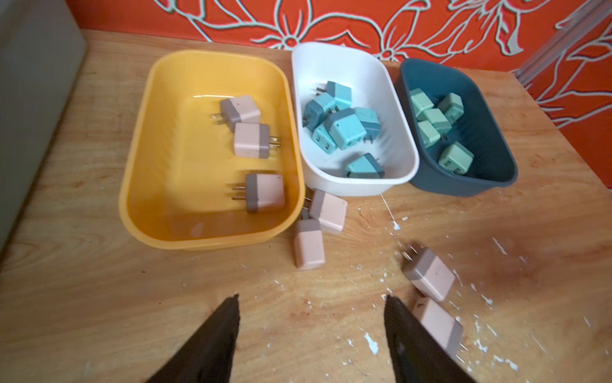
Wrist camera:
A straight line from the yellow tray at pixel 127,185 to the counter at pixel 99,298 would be eleven centimetres long.
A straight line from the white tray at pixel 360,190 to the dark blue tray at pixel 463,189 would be sixteen centimetres long.
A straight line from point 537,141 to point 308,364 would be sixty-three centimetres long.
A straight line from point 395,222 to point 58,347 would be thirty-seven centimetres long.
